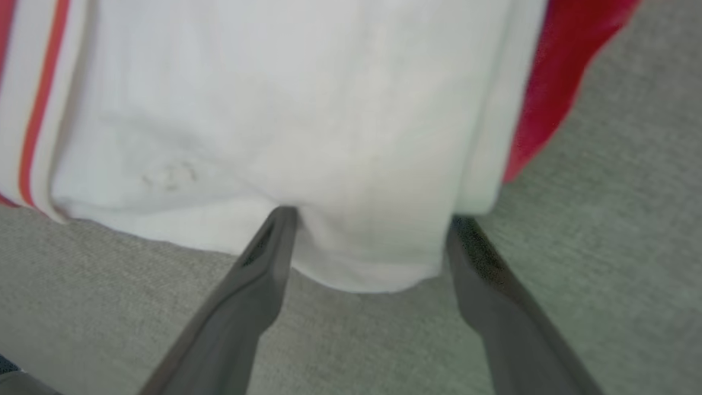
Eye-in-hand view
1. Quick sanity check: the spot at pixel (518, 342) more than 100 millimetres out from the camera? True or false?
False.
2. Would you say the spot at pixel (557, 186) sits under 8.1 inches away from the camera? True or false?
True.
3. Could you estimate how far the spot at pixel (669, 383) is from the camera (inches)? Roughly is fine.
Maybe 4 inches.
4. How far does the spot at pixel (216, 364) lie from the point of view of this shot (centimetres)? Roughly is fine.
7 centimetres from the camera.
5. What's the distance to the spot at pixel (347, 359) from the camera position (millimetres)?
About 116 millimetres from the camera.
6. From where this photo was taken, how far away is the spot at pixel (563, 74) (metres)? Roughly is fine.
Somewhere near 0.09 metres.
